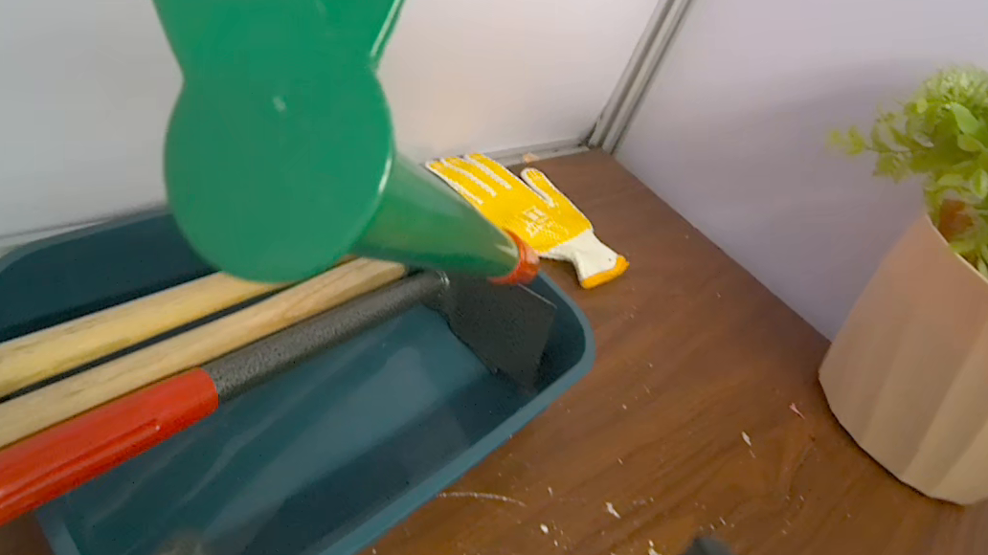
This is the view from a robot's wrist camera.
Operator: Is the red grip located at 46,465 still farther away than 0.2 m along the line the tool tip is pointing?
Robot: no
Operator: In which lateral direction, left or right, does the red grip located at 46,465 sit relative to the gripper?
Robot: left
